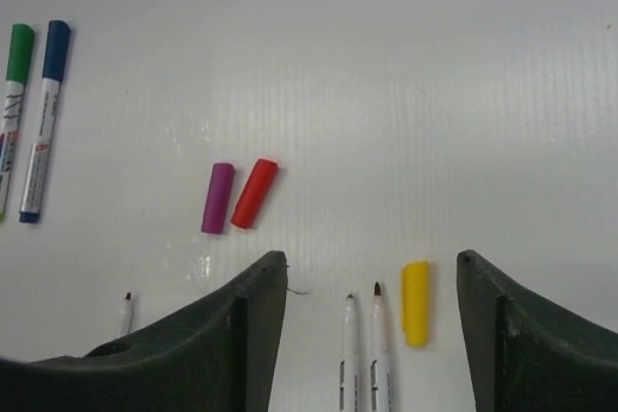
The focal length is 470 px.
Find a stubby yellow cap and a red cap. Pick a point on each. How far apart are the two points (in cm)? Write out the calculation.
Stubby yellow cap: pixel (414, 303), depth: about 23.0 cm
Red cap: pixel (254, 191), depth: about 26.2 cm
Gap across the image: about 10.4 cm
Depth gap = 26.2 - 23.0 = 3.2 cm
Distance = sqrt(gap across the image^2 + depth gap^2) = sqrt(10.4^2 + 3.2^2) = 10.9 cm
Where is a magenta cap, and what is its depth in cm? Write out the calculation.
Position in the image: (218, 197)
Edge pixels: (210, 233), (225, 163)
Size in the image = sqrt((225 - 210)^2 + (233 - 163)^2) = 72 px
Physical size: about 4.1 cm
Distance = focal length * physical size / size in the image = 470 * 4.1 / 72 = 26.8 cm
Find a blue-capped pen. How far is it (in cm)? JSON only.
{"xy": [42, 116], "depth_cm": 31.3}
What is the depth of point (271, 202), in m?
0.266
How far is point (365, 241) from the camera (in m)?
0.248
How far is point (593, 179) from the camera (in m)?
0.220
